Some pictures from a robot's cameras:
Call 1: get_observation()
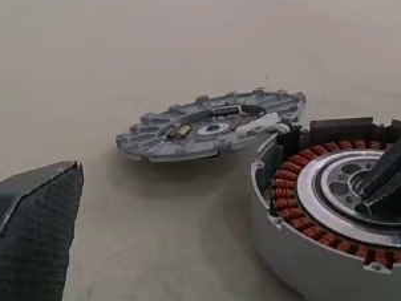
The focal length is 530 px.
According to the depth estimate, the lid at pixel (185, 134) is 24.8 cm from the camera.
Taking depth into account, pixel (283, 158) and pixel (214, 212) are 3.8 cm apart.
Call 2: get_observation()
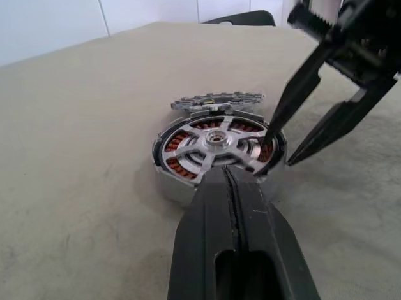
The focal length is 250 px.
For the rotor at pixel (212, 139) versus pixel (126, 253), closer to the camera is pixel (126, 253).
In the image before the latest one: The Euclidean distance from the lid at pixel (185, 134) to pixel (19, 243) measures 17.6 cm.
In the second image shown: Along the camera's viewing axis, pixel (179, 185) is 15.3 cm out.
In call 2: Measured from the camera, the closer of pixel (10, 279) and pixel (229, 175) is pixel (229, 175).
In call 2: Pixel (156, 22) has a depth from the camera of 77.1 cm.
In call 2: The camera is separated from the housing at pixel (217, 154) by 16.9 cm.
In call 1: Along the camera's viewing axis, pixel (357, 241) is 16.8 cm out.
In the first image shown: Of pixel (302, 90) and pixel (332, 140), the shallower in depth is pixel (332, 140).
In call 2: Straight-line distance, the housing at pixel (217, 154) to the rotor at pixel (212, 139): 1.5 cm.
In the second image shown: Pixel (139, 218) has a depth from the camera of 16.3 cm.
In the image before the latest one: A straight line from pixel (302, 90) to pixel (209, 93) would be 5.8 cm long.
